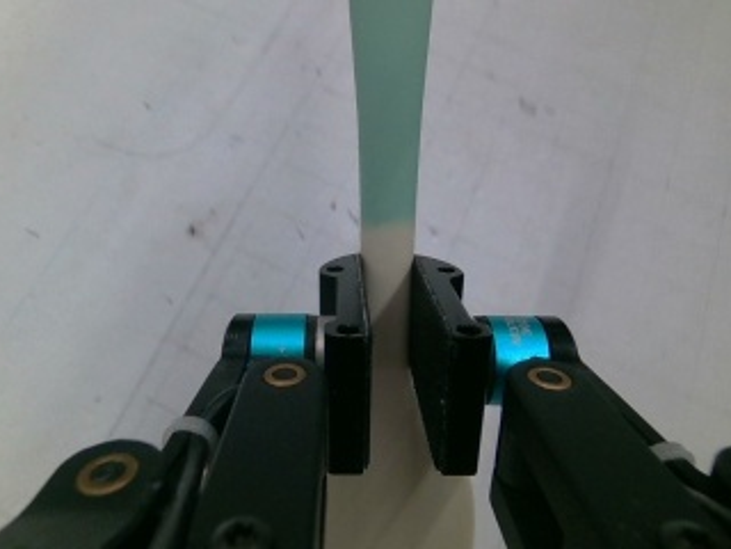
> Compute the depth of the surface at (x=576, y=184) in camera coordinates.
around 20.4 centimetres
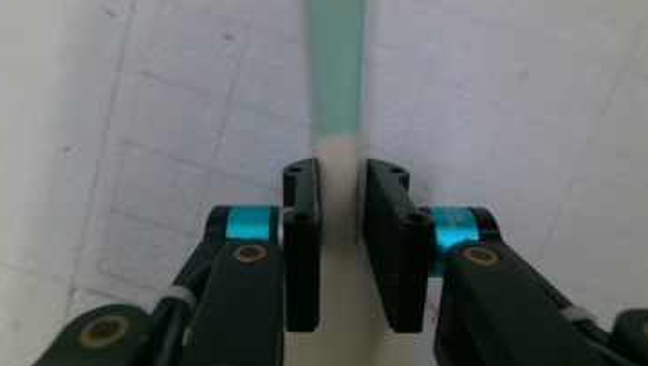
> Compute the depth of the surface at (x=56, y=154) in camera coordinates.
around 10.5 centimetres
